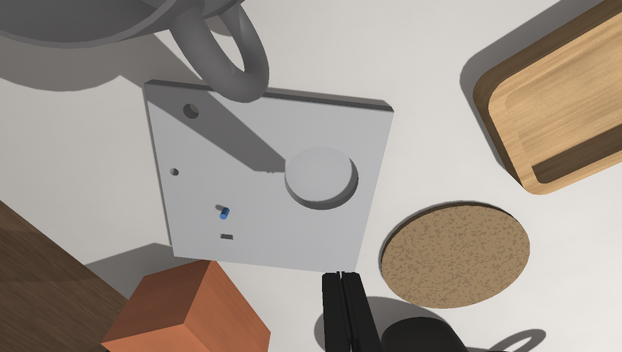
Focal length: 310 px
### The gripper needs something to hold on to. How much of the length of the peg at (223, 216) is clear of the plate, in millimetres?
7

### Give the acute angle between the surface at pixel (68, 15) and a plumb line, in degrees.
1

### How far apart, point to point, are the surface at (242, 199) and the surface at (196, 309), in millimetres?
76

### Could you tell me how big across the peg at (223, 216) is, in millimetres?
4

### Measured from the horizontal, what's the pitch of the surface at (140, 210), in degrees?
0

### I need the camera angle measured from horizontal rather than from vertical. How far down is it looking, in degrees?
59

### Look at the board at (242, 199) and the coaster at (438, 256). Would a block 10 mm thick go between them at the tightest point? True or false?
True.

